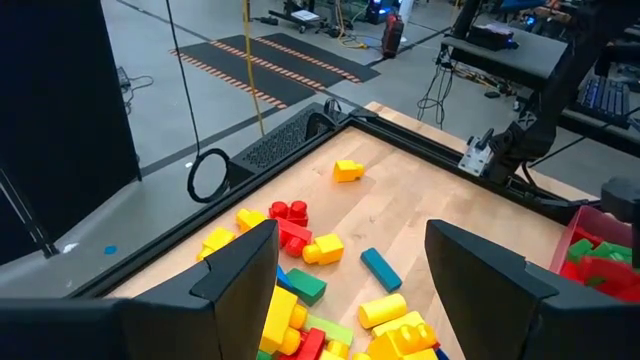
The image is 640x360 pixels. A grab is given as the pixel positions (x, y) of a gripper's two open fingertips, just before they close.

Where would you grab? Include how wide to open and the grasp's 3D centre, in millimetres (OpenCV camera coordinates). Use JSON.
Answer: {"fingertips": [[329, 173], [366, 175]], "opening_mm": 78, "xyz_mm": [53, -19, 665]}

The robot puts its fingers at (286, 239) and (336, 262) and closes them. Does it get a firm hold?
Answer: No

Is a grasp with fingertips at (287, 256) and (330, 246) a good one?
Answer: No

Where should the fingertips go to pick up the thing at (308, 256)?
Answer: [[303, 272], [314, 234]]

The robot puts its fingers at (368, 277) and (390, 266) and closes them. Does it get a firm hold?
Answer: Yes

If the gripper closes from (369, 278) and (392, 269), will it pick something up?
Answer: Yes

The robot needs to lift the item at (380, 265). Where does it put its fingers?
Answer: [[368, 283], [391, 263]]

